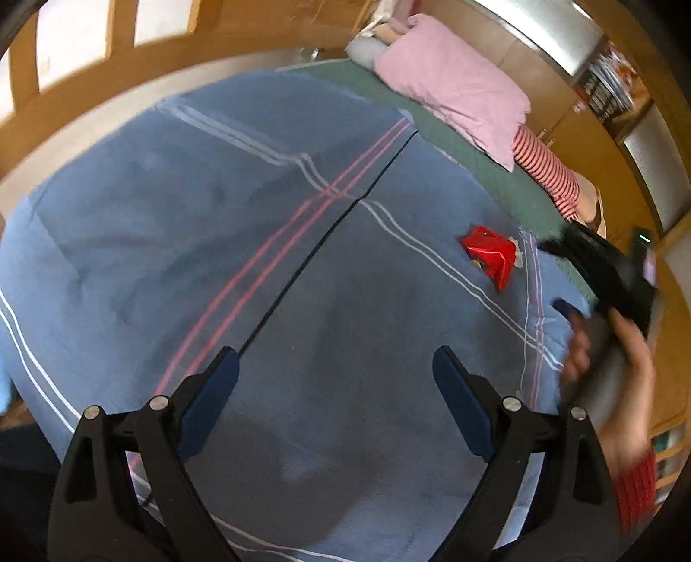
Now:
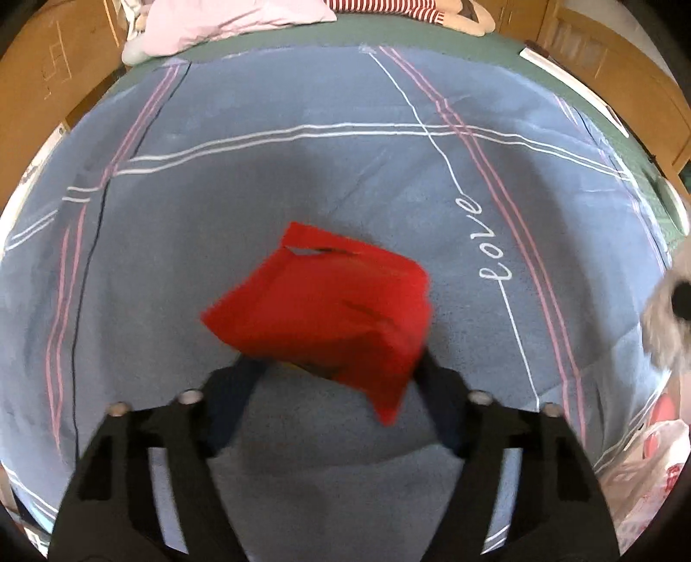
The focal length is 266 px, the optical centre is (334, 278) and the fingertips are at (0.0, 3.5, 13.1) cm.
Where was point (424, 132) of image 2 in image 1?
[524, 339]
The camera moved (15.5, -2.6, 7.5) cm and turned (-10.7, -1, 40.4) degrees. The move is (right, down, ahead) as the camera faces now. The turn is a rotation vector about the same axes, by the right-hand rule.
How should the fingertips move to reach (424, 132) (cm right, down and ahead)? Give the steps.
Match in image 1: (524, 339)
Lens distortion: too large to triangulate
Estimated depth ≈ 19.2 cm
Right of the camera ≈ 7.6 cm
Down from the camera ≈ -12.3 cm
Offset = (right, down, depth) − fingertips = (7.6, -12.3, 19.2) − (0.0, 3.5, 13.1) = (7.6, -15.8, 6.1) cm
If I closed now, would that point be between the fingertips? no
